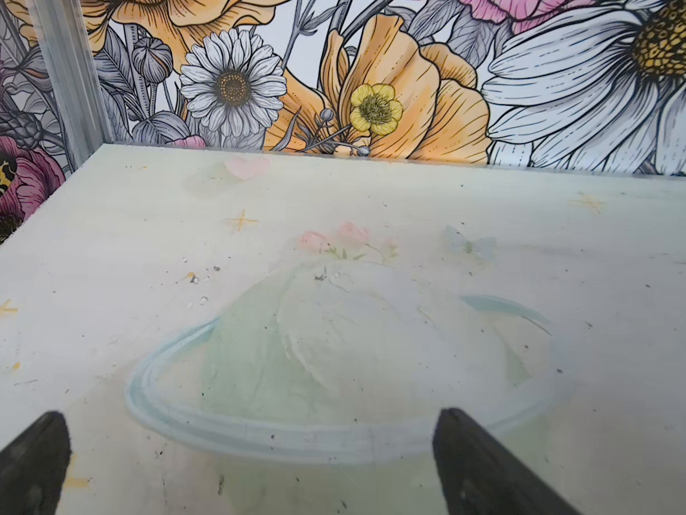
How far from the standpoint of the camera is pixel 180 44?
0.384 metres

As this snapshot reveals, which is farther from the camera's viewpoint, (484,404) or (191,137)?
(191,137)

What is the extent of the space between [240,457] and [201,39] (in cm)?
38.8

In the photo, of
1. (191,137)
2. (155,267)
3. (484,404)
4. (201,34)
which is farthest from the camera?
(191,137)

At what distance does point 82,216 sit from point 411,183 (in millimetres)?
327

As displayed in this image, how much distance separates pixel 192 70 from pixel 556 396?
42.7 cm

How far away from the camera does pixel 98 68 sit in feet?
1.287

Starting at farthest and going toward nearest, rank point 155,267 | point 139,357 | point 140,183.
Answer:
point 140,183 → point 155,267 → point 139,357

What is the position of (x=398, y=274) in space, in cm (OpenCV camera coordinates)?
(3.9, 1.1, 31.1)

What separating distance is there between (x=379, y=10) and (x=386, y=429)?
13.98 inches

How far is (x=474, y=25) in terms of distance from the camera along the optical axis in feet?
1.297

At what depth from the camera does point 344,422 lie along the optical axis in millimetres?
221

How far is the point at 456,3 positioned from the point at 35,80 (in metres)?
0.445

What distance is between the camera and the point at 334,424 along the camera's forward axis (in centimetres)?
21.9

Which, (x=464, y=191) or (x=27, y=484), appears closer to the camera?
(x=27, y=484)

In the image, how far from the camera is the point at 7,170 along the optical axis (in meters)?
0.314

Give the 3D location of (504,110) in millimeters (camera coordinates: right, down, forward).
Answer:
(169, -153, 452)

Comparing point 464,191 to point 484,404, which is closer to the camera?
point 484,404

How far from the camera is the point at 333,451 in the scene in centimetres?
21.0

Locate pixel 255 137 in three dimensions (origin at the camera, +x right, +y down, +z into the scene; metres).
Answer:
(-0.111, -0.143, 0.457)

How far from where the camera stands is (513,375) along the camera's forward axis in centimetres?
26.2

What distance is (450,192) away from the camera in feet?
1.335

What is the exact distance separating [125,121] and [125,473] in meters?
0.409
